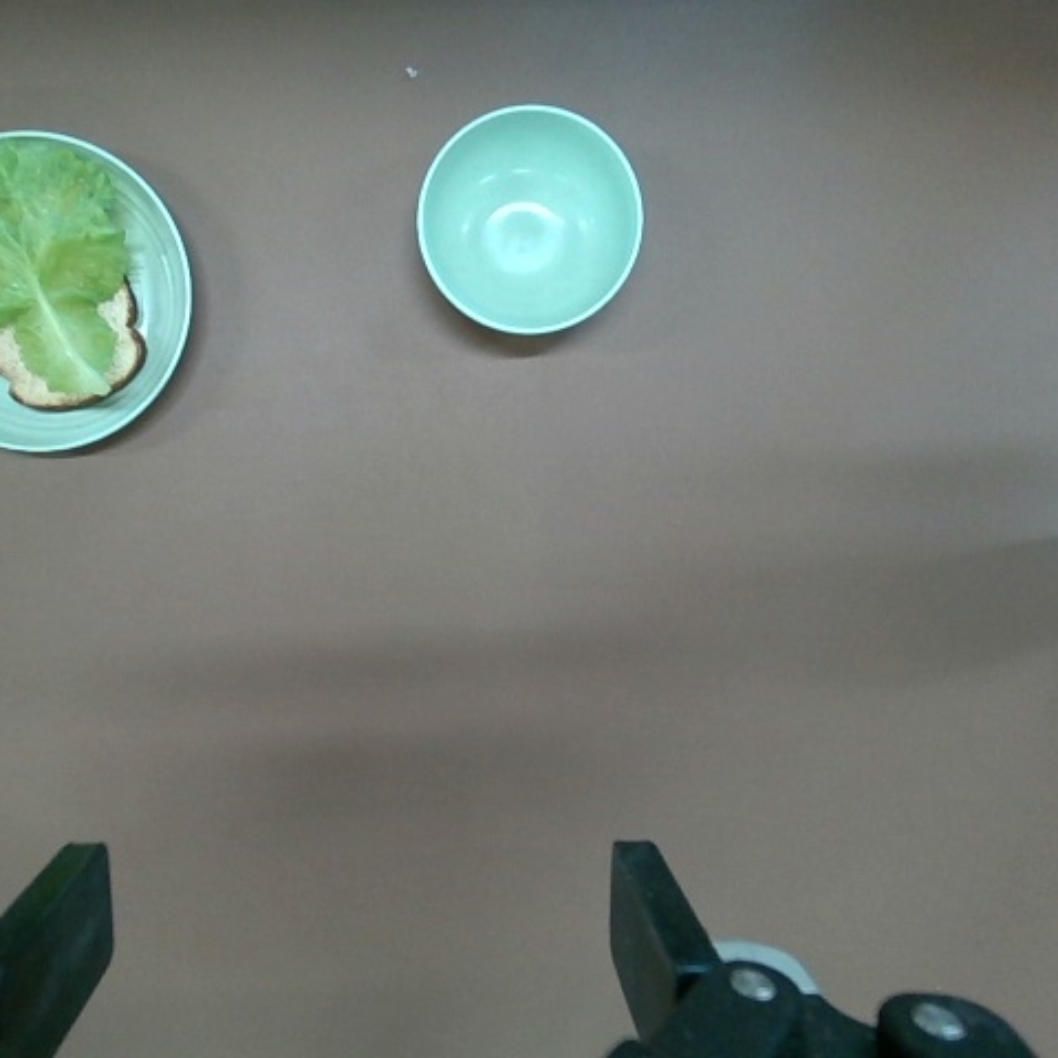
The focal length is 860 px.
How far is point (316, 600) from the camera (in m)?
0.579
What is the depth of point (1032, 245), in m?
0.565
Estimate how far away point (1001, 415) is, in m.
0.574
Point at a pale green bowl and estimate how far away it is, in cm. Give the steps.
Location: (530, 221)
Opposite edges: (530, 106), (530, 333)
Size in the image = 333 - 106 = 227 px
Real size ≈ 13.3 cm
Depth = focal length * real size / size in the image = 860 * 13.3 / 227 = 50.4 cm
